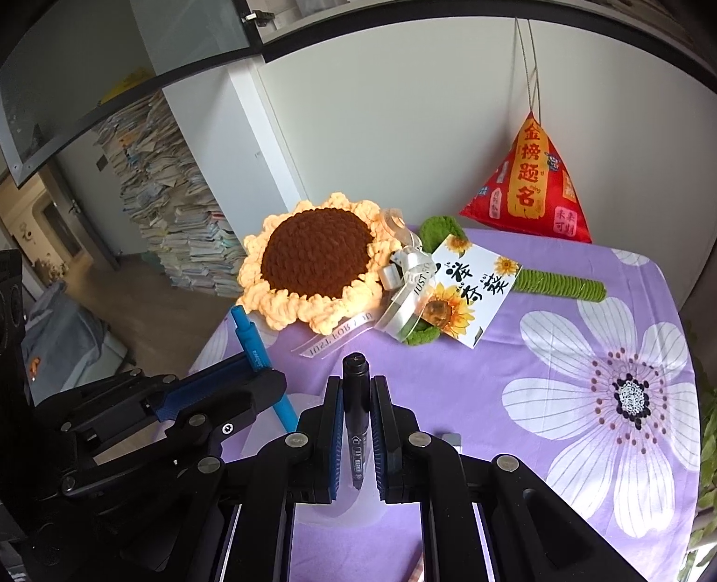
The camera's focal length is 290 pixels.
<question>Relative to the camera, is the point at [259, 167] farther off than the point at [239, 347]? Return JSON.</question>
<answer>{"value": true}</answer>
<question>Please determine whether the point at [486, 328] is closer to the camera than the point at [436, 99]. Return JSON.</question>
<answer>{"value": true}</answer>
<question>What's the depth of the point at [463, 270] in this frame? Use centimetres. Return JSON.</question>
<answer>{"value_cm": 27.4}</answer>
